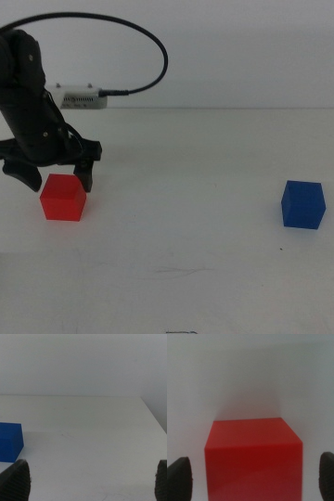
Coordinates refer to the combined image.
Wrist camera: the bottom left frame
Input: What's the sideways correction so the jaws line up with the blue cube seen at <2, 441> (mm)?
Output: 140 to the left
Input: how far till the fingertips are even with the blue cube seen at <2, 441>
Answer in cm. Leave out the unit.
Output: 21.3
